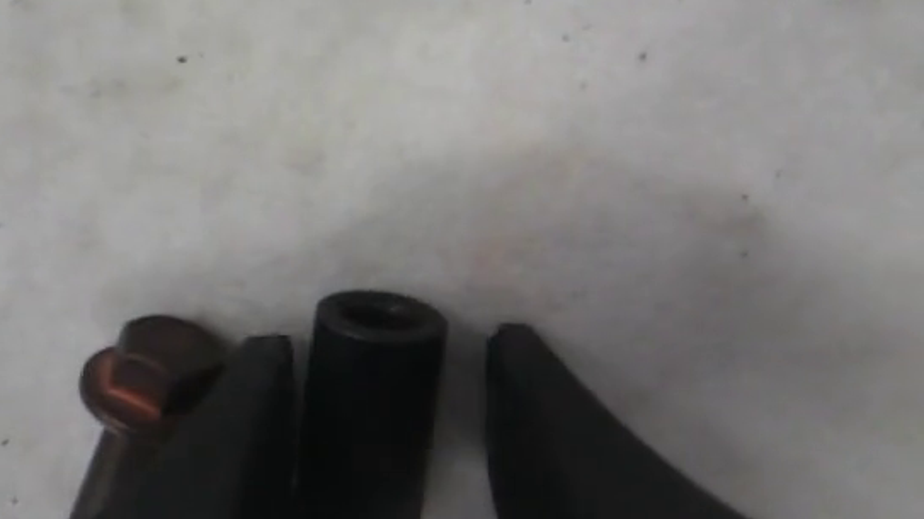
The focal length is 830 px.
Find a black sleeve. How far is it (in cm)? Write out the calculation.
Position in the image: (371, 444)
Endpoints: (299, 427), (431, 446)
Size in the image = √((431 - 299)² + (446 - 427)²) = 133 px
Actual size ≈ 1.7 cm
Depth = focal length × actual size / size in the image = 830 × 1.7 / 133 = 10.6 cm
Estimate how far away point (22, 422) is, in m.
0.12
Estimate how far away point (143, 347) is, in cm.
11.0
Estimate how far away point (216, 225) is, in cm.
11.8
